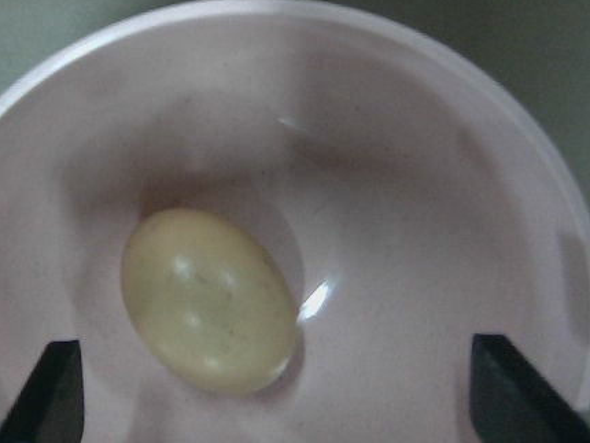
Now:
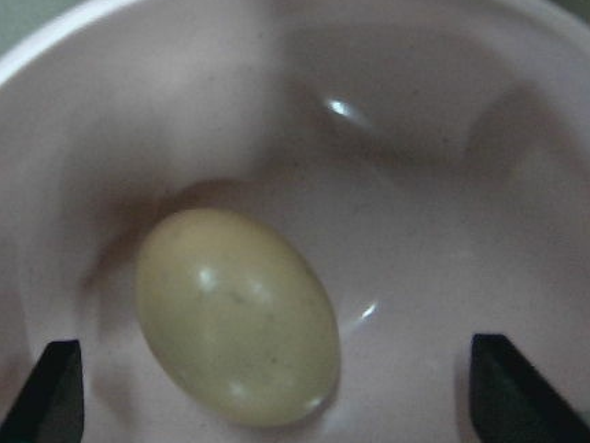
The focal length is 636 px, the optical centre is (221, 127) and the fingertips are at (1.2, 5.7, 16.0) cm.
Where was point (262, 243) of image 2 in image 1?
[229, 237]
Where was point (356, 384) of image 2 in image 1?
[316, 359]
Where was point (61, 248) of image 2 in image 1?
[61, 245]
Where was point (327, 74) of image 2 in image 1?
[284, 96]
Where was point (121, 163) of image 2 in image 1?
[111, 172]
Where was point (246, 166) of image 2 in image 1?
[219, 173]
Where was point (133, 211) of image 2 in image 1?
[122, 213]
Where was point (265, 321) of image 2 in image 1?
[234, 304]
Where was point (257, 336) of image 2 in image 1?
[228, 317]
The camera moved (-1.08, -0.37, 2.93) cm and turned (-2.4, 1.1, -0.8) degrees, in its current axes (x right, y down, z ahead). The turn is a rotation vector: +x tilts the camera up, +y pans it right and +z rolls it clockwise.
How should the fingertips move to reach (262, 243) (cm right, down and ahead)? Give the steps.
Same point in image 1: (229, 237)
Lens distortion: small
With the camera's turn undone = (229, 237) rotated by (2.4, -1.1, 0.8) degrees = (215, 210)
Shift in x = 215 - 262 = -47 px
Pixels from centre = 215 - 221 = -6 px
Depth = (focal length * move right - pixels from centre * move ahead) / shift = (636 * (-1.08) - (-6) * 2.93) / (-47) = (-686.88 - (-17.58)) / (-47) = -669.3 / (-47) = 14.2 cm
Right of the camera = (x - centre x) * depth / focal length = (262 - 221) * 14.2 / 636 = 0.9 cm
Down from the camera = (y - centre y) * depth / focal length = (243 - 127) * 14.2 / 636 = 2.6 cm
Offset = (right, down, depth) - fingertips = (0.9, 2.6, 14.2) - (1.2, 5.7, 16.0) = (-0.3, -3.1, -1.8) cm
Between the fingers? no
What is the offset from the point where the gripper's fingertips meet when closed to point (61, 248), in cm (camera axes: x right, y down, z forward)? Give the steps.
Same point in image 1: (61, 245)
Lens distortion: small
With the camera's turn undone = (61, 245) rotated by (2.4, -1.1, 0.8) degrees = (48, 216)
Shift in y = 216 - 248 = -32 px
Pixels from centre = 216 - 127 = 89 px
Depth = (focal length * move down - pixels from centre * move ahead) / shift = (636 * (-0.37) - 89 * 2.93) / (-32) = (-235.32 - 260.77) / (-32) = -496.09 / (-32) = 15.5 cm
Right of the camera = (x - centre x) * depth / focal length = (61 - 221) * 15.5 / 636 = -3.9 cm
Down from the camera = (y - centre y) * depth / focal length = (248 - 127) * 15.5 / 636 = 2.9 cm
Offset = (right, down, depth) - fingertips = (-3.9, 2.9, 15.5) - (1.2, 5.7, 16.0) = (-5.1, -2.8, -0.5) cm
Between the fingers? no
